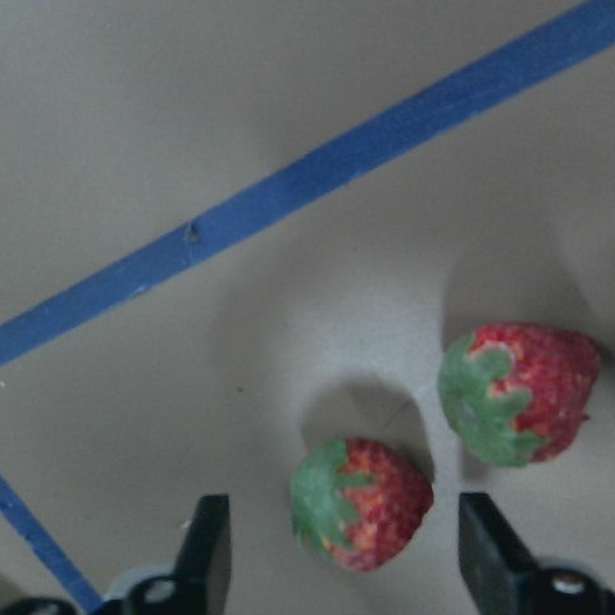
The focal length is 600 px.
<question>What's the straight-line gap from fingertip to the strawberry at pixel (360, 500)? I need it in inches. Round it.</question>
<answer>1 inch.</answer>
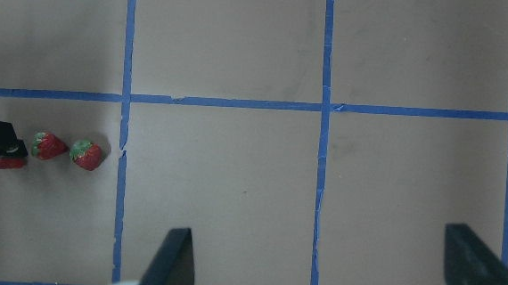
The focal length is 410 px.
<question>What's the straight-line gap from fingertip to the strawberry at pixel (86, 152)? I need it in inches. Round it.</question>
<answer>16 inches.</answer>
